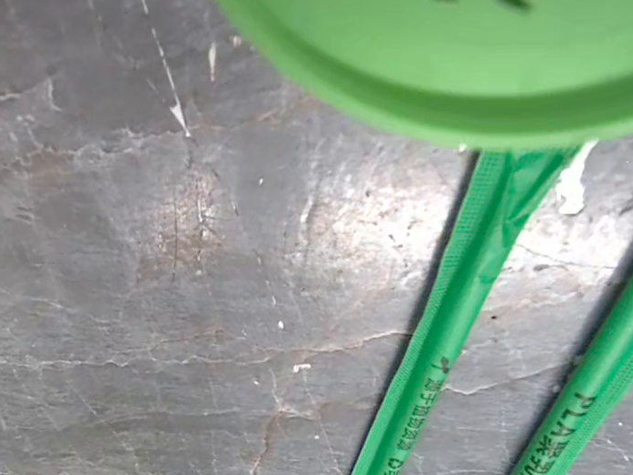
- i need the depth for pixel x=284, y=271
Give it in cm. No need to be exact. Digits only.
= 14
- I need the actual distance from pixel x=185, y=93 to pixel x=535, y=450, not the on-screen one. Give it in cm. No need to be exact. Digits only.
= 12
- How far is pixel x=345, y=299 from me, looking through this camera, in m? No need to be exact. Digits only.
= 0.14
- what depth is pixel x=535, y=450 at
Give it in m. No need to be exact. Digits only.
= 0.16
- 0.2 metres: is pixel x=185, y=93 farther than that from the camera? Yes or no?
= No.
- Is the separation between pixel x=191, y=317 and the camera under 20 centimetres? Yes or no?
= Yes.
